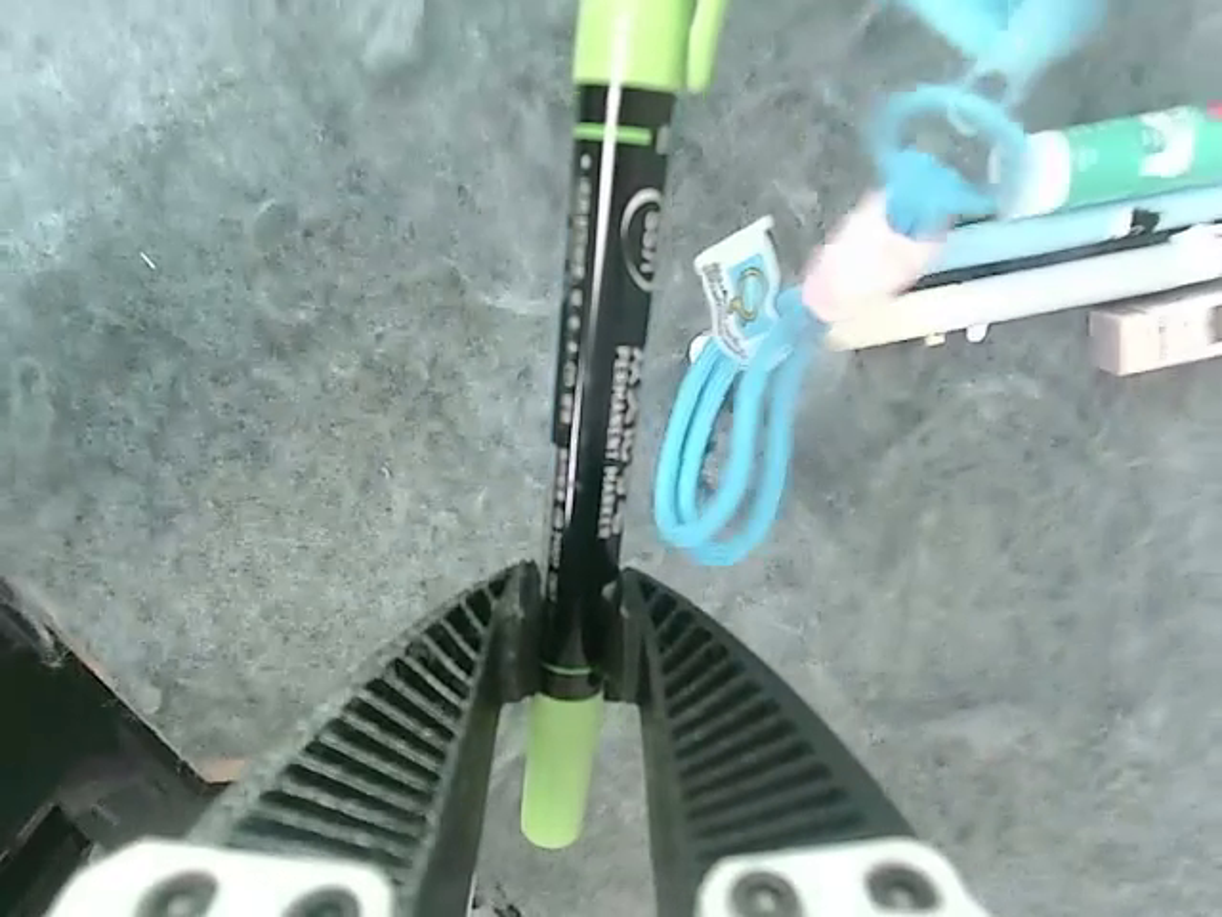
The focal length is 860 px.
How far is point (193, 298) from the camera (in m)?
0.224
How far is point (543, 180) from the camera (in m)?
0.219
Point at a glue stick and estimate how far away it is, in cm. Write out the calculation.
Pixel: (1156, 151)
Endpoints: (1105, 120), (1119, 199)
Apparent size = √((1119 - 1105)² + (199 - 120)²) = 80 px
Physical size ≈ 2.0 cm
Depth = focal length × physical size / apparent size = 860 × 2.0 / 80 = 21.5 cm
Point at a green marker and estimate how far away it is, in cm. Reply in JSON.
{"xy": [642, 52], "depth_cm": 10.4}
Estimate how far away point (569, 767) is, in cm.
14.0
